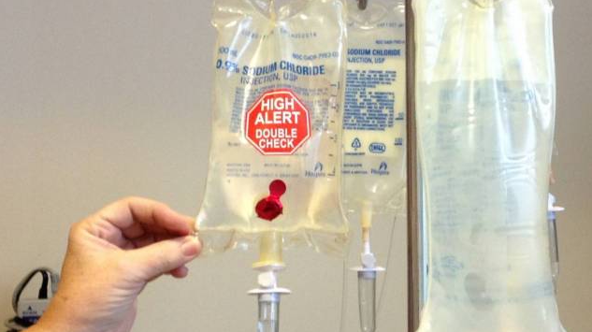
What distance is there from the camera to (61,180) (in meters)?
1.49

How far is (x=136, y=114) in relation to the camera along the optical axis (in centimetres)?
152

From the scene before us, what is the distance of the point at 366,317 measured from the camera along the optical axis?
2.77 feet

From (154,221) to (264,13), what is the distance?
1.02ft

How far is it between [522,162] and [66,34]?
3.80ft

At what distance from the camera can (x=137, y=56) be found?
5.01ft

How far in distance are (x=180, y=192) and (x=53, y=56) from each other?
0.40 m

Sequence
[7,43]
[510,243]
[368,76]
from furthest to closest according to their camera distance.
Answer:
1. [7,43]
2. [368,76]
3. [510,243]

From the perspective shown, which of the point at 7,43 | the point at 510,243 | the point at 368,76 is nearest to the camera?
the point at 510,243

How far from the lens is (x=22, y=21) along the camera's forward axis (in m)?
1.50

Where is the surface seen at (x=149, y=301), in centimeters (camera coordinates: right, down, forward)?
(-31, 29, 150)

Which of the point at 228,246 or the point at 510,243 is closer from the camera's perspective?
the point at 510,243

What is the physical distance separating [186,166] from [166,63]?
0.23 metres

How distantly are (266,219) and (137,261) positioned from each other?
175mm

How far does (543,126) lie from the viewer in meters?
0.64

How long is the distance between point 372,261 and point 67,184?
35.0 inches

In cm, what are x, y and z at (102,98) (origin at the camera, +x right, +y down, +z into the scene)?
(-42, -14, 151)

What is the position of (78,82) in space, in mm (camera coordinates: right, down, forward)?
(-467, -179, 1508)

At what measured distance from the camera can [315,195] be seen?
72 cm

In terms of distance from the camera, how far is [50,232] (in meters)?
1.47

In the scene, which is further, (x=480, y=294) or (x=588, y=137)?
(x=588, y=137)

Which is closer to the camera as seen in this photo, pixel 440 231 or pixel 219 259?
pixel 440 231

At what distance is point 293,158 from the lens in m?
0.71
